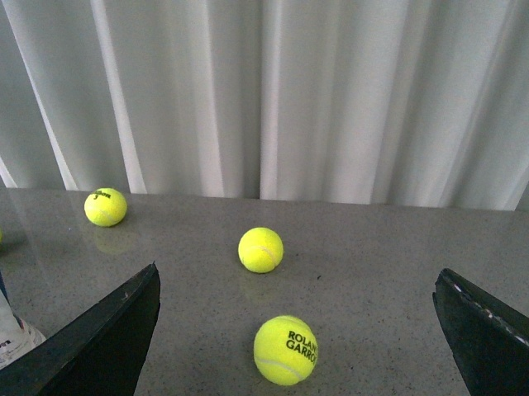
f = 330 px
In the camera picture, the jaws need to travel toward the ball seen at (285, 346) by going down.
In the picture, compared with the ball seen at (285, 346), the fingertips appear higher.
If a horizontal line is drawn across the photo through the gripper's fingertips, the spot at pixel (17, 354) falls below it.
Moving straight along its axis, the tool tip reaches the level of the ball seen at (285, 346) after 13 cm.
